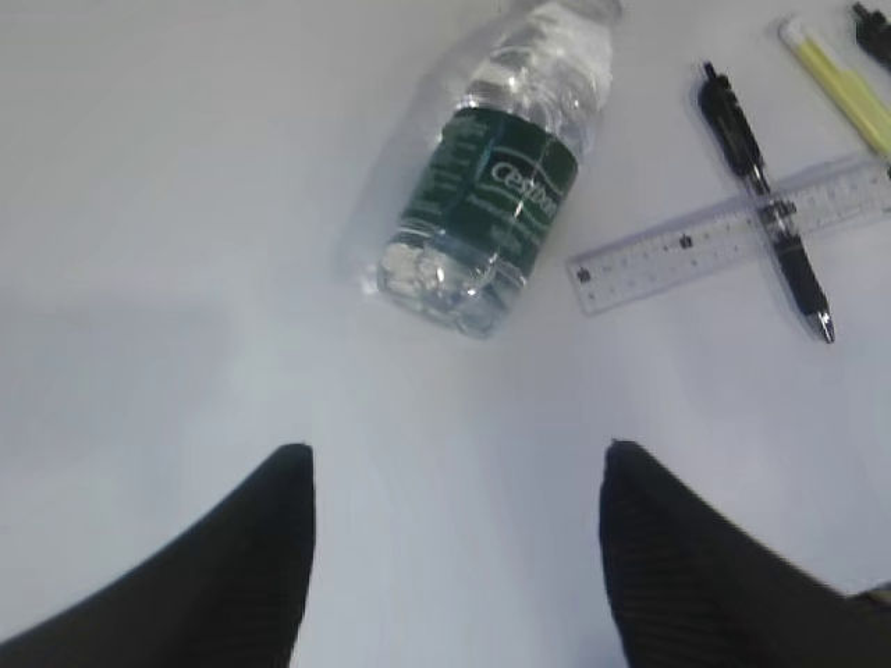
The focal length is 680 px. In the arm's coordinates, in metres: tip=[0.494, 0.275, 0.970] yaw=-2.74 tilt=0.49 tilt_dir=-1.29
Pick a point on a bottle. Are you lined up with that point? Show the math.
Bottle: pixel (455, 265)
Where the gripper would land: (425, 428)
Gap right in the picture ≈ 0.008 m
Gap up in the picture ≈ 0.066 m
Picture right, in the arm's axes = (cos(yaw), sin(yaw)) = (cos(-2.74), sin(-2.74)) = (-0.920, -0.391)
Picture up, in the arm's axes = (-sin(yaw), cos(yaw)) = (0.391, -0.920)
Move = gap right × picture right + gap up × picture up = 0.008 × (-0.920, -0.391) + 0.066 × (0.391, -0.920) = (0.018, -0.064) m
Target = tip + move = (0.494, 0.275) + (0.018, -0.064) = (0.512, 0.211) m
Length of the move = √(0.018² + (-0.064)²) = 0.066 m
Lined up (within 0.02 m)? 0.066 ≥ 0.02, so no
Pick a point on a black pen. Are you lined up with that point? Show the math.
Black pen: pixel (719, 105)
Where the gripper would land: (425, 428)
Gap right in the picture ≈ 0.138 m
Gap up in the picture ≈ 0.156 m
Picture right, in the arm's axes = (cos(yaw), sin(yaw)) = (cos(-2.74), sin(-2.74)) = (-0.920, -0.391)
Picture up, in the arm's axes = (-sin(yaw), cos(yaw)) = (0.391, -0.920)
Move = gap right × picture right + gap up × picture up = 0.138 × (-0.920, -0.391) + 0.156 × (0.391, -0.920) = (-0.066, -0.197) m
Target = tip + move = (0.494, 0.275) + (-0.066, -0.197) = (0.428, 0.078) m
Length of the move = √((-0.066)² + (-0.197)²) = 0.208 m
Lined up (within 0.02 m)? 0.208 ≥ 0.02, so no
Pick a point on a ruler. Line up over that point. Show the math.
Ruler: pixel (837, 195)
Where the gripper would land: (425, 428)
Gap right in the picture ≈ 0.196 m
Gap up in the picture ≈ 0.113 m
Picture right, in the arm's axes = (cos(yaw), sin(yaw)) = (cos(-2.74), sin(-2.74)) = (-0.920, -0.391)
Picture up, in the arm's axes = (-sin(yaw), cos(yaw)) = (0.391, -0.920)
Move = gap right × picture right + gap up × picture up = 0.196 × (-0.920, -0.391) + 0.113 × (0.391, -0.920) = (-0.136, -0.181) m
Target = tip + move = (0.494, 0.275) + (-0.136, -0.181) = (0.358, 0.094) m
Length of the move = √((-0.136)² + (-0.181)²) = 0.226 m
Lined up to begin with (within 0.02 m)? 0.226 ≥ 0.02, so no
